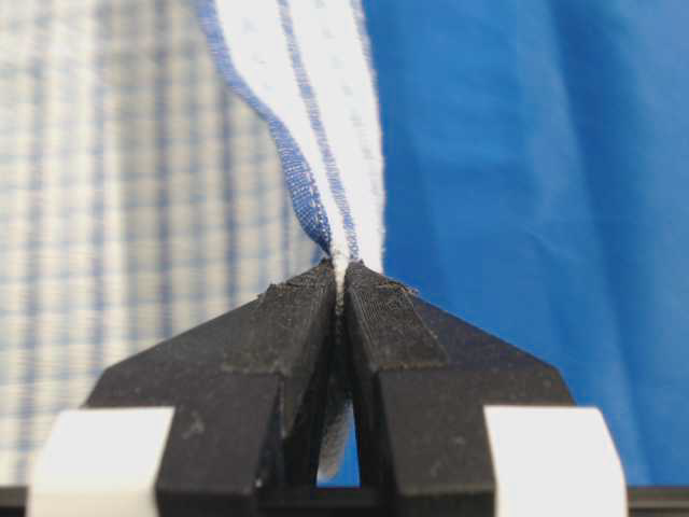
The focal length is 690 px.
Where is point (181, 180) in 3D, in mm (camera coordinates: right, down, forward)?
(-60, -29, 272)

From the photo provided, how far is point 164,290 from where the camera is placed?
0.26 m

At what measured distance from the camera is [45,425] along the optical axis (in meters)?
0.25

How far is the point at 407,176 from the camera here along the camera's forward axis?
0.857ft

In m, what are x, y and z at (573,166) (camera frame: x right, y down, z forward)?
(0.089, -0.032, 0.254)

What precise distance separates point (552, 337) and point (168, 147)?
0.17m

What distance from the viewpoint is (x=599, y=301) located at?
23.6cm

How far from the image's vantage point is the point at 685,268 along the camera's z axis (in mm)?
236

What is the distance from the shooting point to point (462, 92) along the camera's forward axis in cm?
27.0

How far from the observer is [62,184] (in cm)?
27.8

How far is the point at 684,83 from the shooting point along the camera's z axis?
0.26 m

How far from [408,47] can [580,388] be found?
148 millimetres

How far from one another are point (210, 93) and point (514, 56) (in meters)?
0.12

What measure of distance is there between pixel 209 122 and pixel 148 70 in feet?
0.13

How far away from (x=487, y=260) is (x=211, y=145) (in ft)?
0.39

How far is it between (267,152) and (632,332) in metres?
0.15

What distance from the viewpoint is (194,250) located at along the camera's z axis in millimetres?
262

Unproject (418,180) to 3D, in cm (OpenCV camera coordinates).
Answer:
(3.3, -2.8, 26.0)
